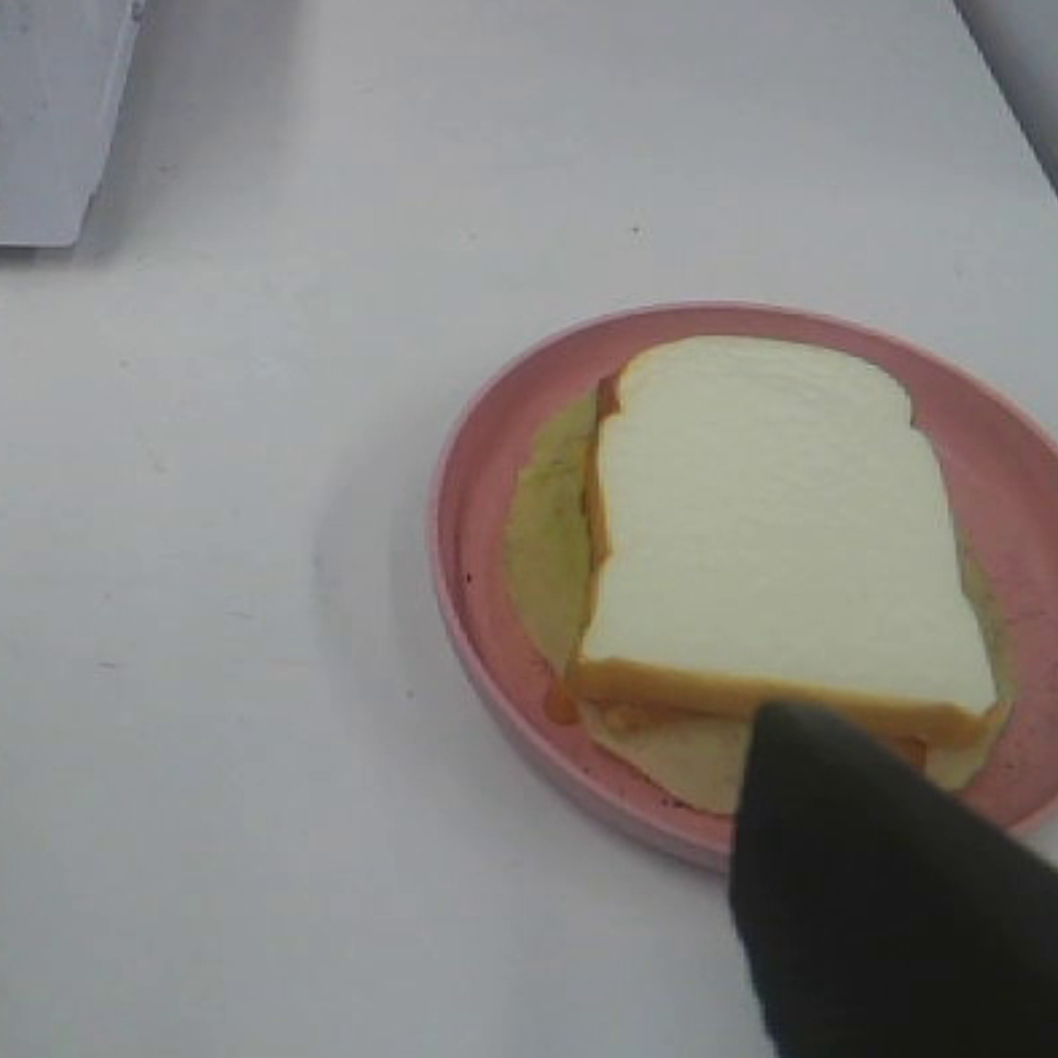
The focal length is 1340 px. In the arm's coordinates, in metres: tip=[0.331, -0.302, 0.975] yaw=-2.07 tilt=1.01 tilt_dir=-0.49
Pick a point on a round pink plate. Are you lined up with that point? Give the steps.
Round pink plate: pixel (487, 538)
Where the gripper would land if lowered straight down: below the image
Error right in the image ≈ 0.047 m
Error up in the image ≈ 0.189 m
Image right, in the arm's axes = (cos(yaw), sin(yaw)) = (cos(-2.07), sin(-2.07)) = (-0.479, -0.878)
Image up, in the arm's axes = (-sin(yaw), cos(yaw)) = (0.878, -0.479)
Move = error right × image right + error up × image up = 0.047 × (-0.479, -0.878) + 0.189 × (0.878, -0.479) = (0.143, -0.132) m
Goal = tip + move = (0.331, -0.302) + (0.143, -0.132) = (0.474, -0.434) m
Length of the move = √(0.143² + (-0.132)²) = 0.195 m
Lined up (within 0.02 m)? 0.195 ≥ 0.02, so no
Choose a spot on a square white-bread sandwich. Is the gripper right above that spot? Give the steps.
Square white-bread sandwich: pixel (782, 538)
Where the gripper would land if lowered straight down: below the image
Error right in the image ≈ 0.125 m
Error up in the image ≈ 0.162 m
Image right, in the arm's axes = (cos(yaw), sin(yaw)) = (cos(-2.07), sin(-2.07)) = (-0.479, -0.878)
Image up, in the arm's axes = (-sin(yaw), cos(yaw)) = (0.878, -0.479)
Move = error right × image right + error up × image up = 0.125 × (-0.479, -0.878) + 0.162 × (0.878, -0.479) = (0.082, -0.187) m
Goal = tip + move = (0.331, -0.302) + (0.082, -0.187) = (0.413, -0.489) m
Length of the move = √(0.082² + (-0.187)²) = 0.204 m
Lined up (within 0.02 m)? 0.204 ≥ 0.02, so no
